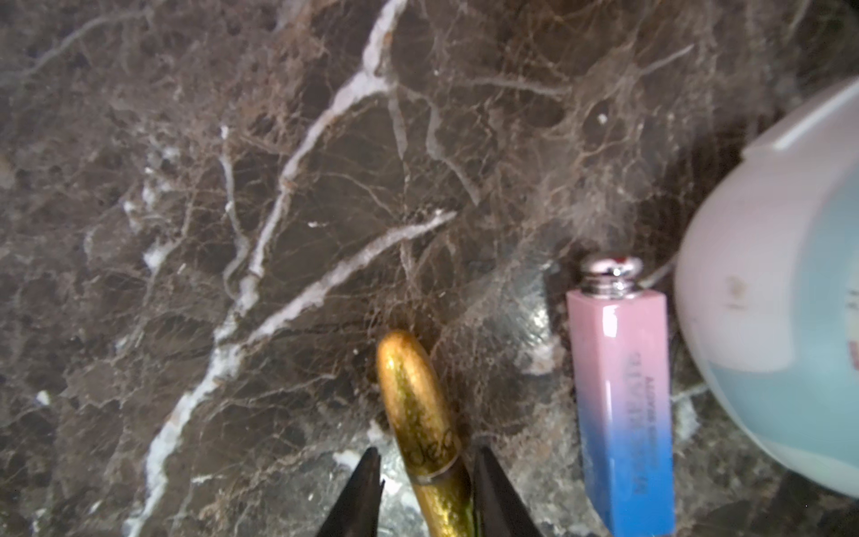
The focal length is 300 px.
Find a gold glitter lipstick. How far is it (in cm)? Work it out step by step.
Position in the image: (416, 405)
Edge pixels: (399, 446), (453, 426)
Apparent size = √((453 − 399)² + (446 − 426)²) = 58 px
Actual size ≈ 1.7 cm
Distance = focal length × actual size ÷ apparent size = 300 × 1.7 ÷ 58 = 8.8 cm
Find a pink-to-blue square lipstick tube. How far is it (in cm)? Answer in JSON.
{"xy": [618, 330], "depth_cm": 8.4}
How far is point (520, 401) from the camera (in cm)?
10.7
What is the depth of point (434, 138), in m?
0.10
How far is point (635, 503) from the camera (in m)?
0.09
